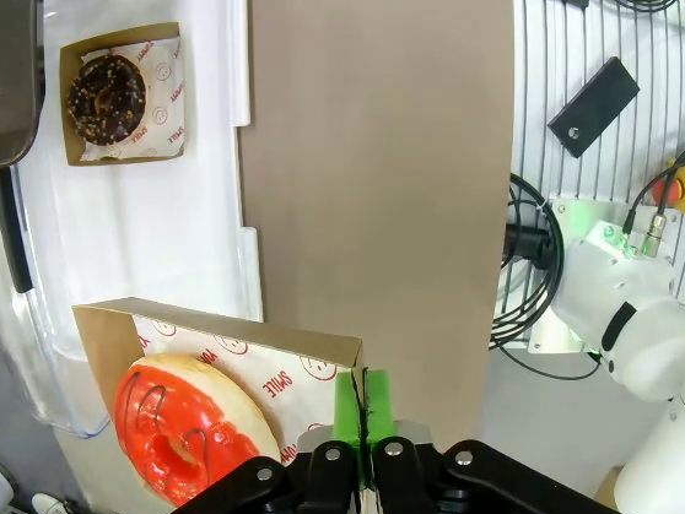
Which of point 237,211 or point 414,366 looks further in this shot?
point 414,366

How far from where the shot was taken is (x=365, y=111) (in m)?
0.405

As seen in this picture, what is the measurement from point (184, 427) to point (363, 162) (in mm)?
319

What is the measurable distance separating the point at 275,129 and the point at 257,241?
111 millimetres

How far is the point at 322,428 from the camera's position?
0.119 metres

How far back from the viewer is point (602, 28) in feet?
1.569

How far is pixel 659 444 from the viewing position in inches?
12.05

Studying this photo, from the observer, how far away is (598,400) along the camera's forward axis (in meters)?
1.249

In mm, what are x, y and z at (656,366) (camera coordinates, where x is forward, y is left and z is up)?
(353, -310, -104)

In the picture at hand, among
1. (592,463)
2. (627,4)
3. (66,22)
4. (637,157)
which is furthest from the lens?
(592,463)

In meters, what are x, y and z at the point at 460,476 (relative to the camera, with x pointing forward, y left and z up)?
(0.093, -0.028, -0.051)

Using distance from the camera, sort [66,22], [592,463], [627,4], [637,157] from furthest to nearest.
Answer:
1. [592,463]
2. [637,157]
3. [627,4]
4. [66,22]

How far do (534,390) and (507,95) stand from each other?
3.411 ft

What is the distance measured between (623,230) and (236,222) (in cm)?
49.2

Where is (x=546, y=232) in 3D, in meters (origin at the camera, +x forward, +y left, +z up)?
(0.556, -0.274, 0.034)

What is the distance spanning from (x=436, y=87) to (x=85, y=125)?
0.345 metres

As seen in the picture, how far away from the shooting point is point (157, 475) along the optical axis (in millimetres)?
166

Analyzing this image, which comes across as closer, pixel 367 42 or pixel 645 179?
pixel 367 42

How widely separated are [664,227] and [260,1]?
24.27 inches

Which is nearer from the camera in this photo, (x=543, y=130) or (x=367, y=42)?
(x=367, y=42)

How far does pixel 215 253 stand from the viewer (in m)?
0.455

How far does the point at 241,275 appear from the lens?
0.443 metres

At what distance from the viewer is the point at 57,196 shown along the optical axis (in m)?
0.444
